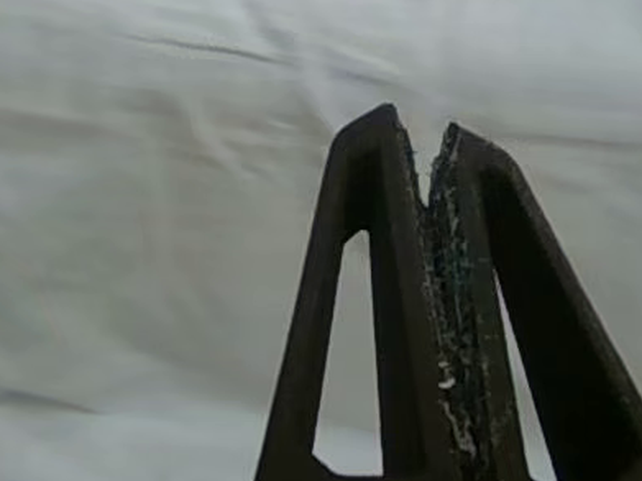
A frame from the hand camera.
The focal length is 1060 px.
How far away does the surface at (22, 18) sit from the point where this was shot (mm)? 383 mm.
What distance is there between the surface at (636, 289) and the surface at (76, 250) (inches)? 8.6 in.
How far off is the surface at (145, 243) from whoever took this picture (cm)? 42.4 cm.
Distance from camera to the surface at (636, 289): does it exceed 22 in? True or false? False.
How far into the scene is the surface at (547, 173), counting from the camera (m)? 0.376 m.
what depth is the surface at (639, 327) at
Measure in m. 0.409 m.
